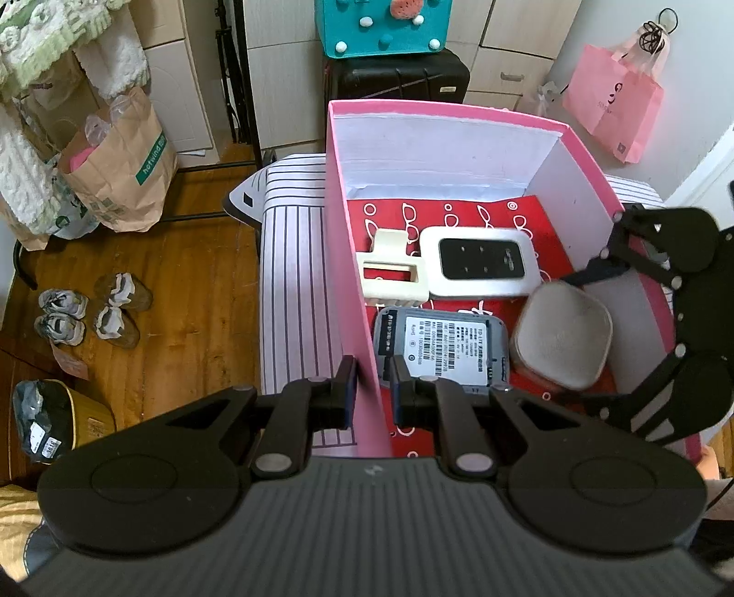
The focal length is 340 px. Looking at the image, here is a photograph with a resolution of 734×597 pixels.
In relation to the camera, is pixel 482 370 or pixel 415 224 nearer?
pixel 482 370

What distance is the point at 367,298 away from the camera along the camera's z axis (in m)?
0.227

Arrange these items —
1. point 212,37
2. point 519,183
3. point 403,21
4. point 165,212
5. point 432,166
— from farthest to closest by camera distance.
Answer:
point 165,212 → point 212,37 → point 403,21 → point 519,183 → point 432,166

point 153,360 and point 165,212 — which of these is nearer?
point 153,360

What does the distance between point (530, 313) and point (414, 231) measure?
11.2 centimetres

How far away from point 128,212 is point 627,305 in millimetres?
1036

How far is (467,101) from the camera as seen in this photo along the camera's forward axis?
1.089m

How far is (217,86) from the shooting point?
0.981 metres

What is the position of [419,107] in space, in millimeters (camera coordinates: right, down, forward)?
(35, -124, 218)

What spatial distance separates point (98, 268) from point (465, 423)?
4.320 feet

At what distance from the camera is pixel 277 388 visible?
0.225 metres

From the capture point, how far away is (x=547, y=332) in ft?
0.700

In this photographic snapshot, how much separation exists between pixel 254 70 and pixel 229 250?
1.834 feet

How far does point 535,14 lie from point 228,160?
1.227 m

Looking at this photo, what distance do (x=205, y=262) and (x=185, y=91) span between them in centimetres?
57.2

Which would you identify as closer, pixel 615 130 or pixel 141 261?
pixel 615 130

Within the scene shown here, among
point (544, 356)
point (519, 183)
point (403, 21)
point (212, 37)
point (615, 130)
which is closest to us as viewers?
point (544, 356)

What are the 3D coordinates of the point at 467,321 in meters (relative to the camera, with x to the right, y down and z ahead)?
(0.067, 0.026, 0.232)

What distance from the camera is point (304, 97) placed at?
0.901 meters

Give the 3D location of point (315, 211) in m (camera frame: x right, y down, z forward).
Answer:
(-0.049, -0.063, 0.295)

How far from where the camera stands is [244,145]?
1.230 m

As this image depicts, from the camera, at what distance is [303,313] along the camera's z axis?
25.1cm

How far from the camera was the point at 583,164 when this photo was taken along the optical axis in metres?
0.233
